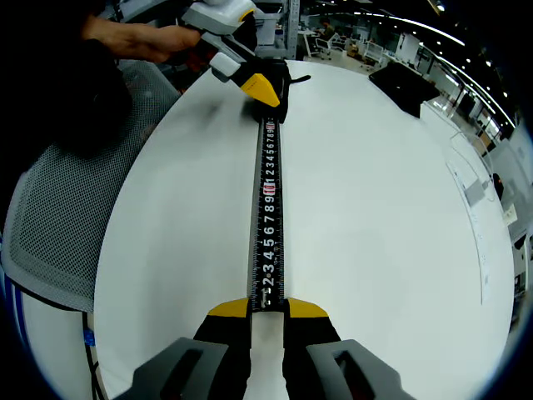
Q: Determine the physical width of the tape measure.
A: Approximately 0.8 inches.
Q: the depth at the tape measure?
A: Approximately 4.9 inches.
